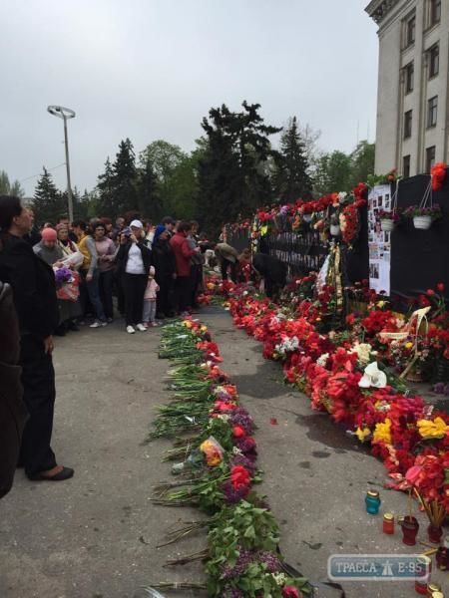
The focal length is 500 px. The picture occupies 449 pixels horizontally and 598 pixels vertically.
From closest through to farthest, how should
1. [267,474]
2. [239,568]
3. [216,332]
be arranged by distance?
[239,568], [267,474], [216,332]

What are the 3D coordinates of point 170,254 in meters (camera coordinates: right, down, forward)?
(-1.12, -0.92, 10.34)

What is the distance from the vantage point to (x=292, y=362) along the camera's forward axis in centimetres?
636

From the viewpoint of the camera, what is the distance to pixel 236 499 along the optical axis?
3234 mm

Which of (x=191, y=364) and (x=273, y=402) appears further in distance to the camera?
(x=191, y=364)

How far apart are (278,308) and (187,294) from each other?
228 centimetres

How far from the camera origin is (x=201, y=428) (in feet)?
14.9

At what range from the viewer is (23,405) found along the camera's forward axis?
188 centimetres

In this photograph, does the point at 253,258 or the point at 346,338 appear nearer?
the point at 346,338

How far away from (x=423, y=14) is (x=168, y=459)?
39.4 metres

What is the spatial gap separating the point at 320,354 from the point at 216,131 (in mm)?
40705

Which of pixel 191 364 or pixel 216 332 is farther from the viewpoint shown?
pixel 216 332

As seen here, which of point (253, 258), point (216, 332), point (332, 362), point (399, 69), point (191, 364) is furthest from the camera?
point (399, 69)

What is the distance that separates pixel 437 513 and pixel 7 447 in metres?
2.57

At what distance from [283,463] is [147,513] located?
1.24 meters

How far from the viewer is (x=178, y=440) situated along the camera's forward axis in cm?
436

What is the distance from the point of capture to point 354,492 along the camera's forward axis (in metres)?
3.61

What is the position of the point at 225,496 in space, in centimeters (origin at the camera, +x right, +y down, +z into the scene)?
(1, 128, 324)

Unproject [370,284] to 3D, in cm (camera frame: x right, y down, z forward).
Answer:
(236, -23, 809)

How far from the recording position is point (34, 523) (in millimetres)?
3195

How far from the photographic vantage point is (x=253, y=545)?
2.73 m

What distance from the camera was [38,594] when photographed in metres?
2.56

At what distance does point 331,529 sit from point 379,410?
1.44 meters
